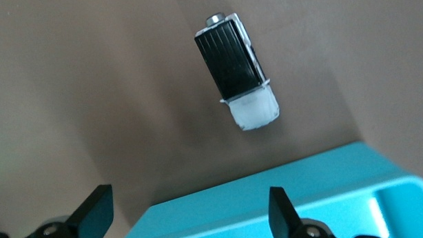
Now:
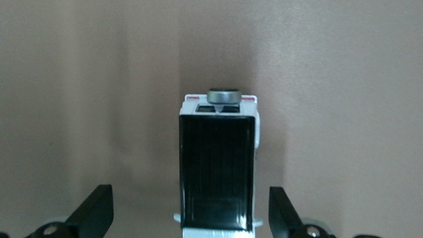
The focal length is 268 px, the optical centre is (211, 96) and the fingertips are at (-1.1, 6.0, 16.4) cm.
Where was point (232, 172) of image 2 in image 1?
[235, 55]
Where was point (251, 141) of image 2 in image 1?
[237, 32]
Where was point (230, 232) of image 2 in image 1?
[252, 90]
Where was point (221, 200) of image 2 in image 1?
[237, 73]
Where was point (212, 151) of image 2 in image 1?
[219, 49]
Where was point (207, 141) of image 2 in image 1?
[214, 44]
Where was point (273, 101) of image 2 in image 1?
[249, 13]
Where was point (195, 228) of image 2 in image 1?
[232, 98]
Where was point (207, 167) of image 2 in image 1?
[221, 59]
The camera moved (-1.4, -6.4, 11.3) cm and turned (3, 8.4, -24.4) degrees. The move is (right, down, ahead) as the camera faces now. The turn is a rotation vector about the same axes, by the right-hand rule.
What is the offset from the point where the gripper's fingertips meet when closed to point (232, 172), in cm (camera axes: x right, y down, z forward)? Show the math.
Same point in image 1: (235, 55)
Lens distortion: small
Without the rotation = (235, 55) rotated by (-3, -8.4, 24.4) degrees = (208, 74)
Shift in y = 74 − 172 = -98 px
Pixels from centre = 74 − 96 = -22 px
Depth = (focal length × move down − pixels from centre × move ahead) ÷ shift = (268 × (-6.4) − (-22) × 11.3) ÷ (-98) = (-1715.2 − (-248.6)) ÷ (-98) = -1466.6 ÷ (-98) = 15.0 cm
Right of the camera = (x − centre x) × depth ÷ focal length = (232 − 211) × 15.0 ÷ 268 = 1.2 cm
Down from the camera = (y − centre y) × depth ÷ focal length = (172 − 96) × 15.0 ÷ 268 = 4.3 cm
Offset = (right, down, depth) − fingertips = (1.2, 4.3, 15.0) − (-1.1, 6.0, 16.4) = (2.3, -1.7, -1.4) cm
Would the fingertips close on that exact spot? no
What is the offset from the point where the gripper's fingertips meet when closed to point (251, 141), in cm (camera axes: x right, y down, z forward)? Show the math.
Same point in image 1: (237, 32)
Lens distortion: small
Without the rotation = (237, 32) rotated by (-3, -8.4, 24.4) degrees = (219, 55)
Shift in y = 55 − 141 = -86 px
Pixels from centre = 55 − 96 = -41 px
Depth = (focal length × move down − pixels from centre × move ahead) ÷ shift = (268 × (-6.4) − (-41) × 11.3) ÷ (-86) = (-1715.2 − (-463.3)) ÷ (-86) = -1251.9 ÷ (-86) = 14.6 cm
Right of the camera = (x − centre x) × depth ÷ focal length = (251 − 211) × 14.6 ÷ 268 = 2.2 cm
Down from the camera = (y − centre y) × depth ÷ focal length = (141 − 96) × 14.6 ÷ 268 = 2.5 cm
Offset = (right, down, depth) − fingertips = (2.2, 2.5, 14.6) − (-1.1, 6.0, 16.4) = (3.3, -3.5, -1.8) cm
Would the fingertips close on that exact spot? no
